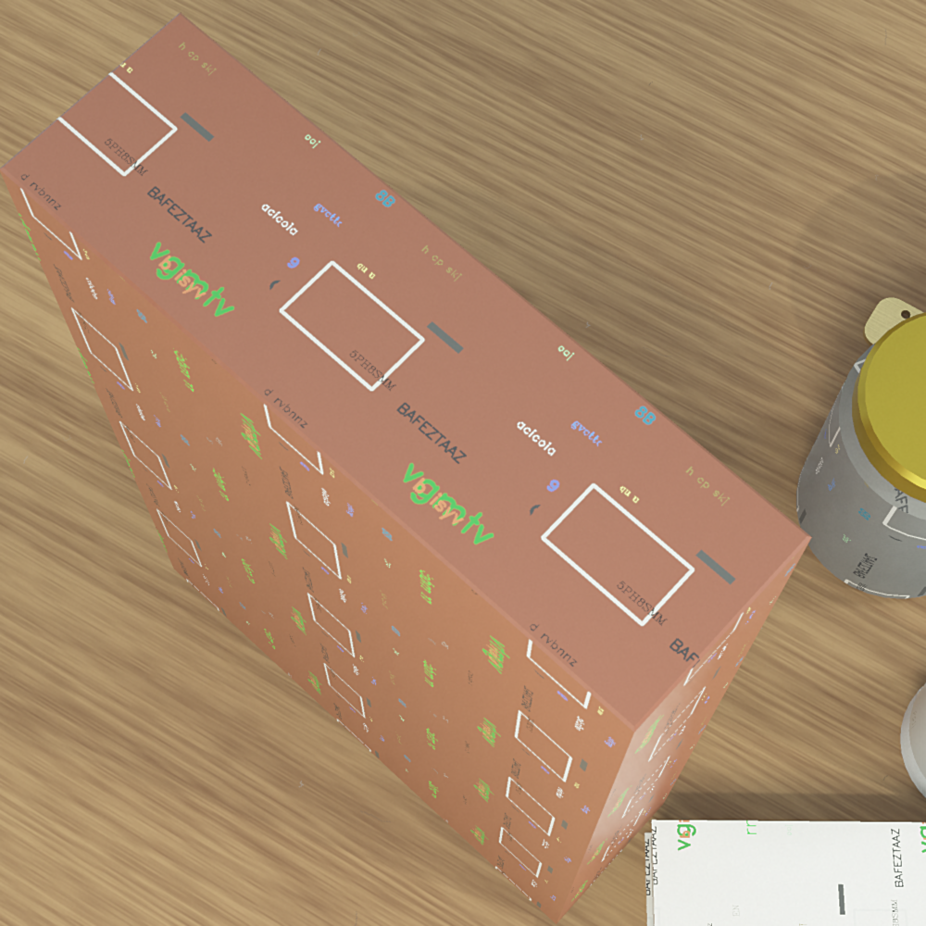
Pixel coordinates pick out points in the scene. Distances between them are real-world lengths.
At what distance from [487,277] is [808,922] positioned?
0.328 m

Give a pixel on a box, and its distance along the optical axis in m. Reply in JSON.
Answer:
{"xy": [396, 464], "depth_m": 0.427}

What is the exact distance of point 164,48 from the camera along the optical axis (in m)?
0.465

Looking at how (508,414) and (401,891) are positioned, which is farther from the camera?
(401,891)

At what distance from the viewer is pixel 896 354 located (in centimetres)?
65.5

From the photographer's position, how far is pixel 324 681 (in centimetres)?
67.3

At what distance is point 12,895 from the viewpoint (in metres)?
0.700

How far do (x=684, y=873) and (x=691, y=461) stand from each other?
0.955ft

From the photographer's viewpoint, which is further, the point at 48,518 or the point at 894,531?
the point at 48,518

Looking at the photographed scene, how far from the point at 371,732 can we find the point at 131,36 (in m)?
0.336

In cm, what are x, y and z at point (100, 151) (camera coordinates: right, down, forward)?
(-8.6, -7.4, 45.4)

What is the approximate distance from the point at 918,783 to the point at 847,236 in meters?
0.230

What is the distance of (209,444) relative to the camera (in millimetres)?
513

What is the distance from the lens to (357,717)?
67.8 cm

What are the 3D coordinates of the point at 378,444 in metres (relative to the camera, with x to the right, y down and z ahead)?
(-0.019, -0.004, 0.429)

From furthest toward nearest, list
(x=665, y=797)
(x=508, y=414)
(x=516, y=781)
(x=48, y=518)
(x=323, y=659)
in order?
(x=48, y=518) > (x=665, y=797) > (x=323, y=659) > (x=516, y=781) > (x=508, y=414)

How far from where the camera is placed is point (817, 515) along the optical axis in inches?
28.33

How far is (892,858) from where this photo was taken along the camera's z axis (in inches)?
26.81
